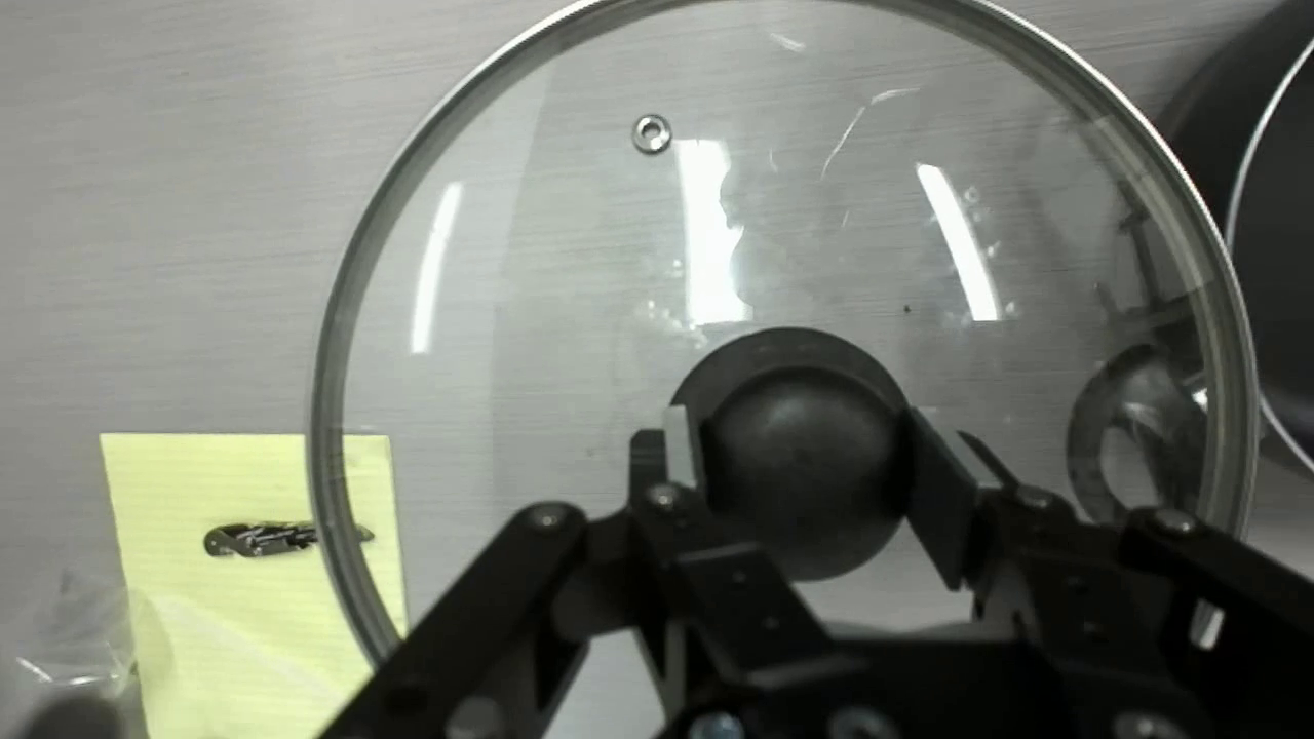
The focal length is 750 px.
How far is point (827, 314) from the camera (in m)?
0.21
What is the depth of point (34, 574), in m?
0.57
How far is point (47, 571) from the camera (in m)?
0.56
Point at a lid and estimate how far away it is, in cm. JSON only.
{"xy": [713, 170], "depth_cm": 21.1}
